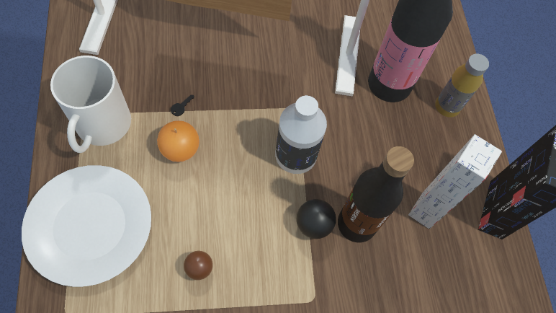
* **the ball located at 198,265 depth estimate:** 0.686 m.
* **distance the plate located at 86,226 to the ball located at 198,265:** 0.182 m.
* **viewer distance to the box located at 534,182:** 0.632 m.
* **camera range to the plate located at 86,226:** 0.735 m.
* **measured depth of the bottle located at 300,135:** 0.692 m.
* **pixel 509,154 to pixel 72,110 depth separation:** 1.046 m.
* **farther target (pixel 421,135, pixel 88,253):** Pixel 421,135.
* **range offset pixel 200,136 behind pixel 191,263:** 0.123 m.
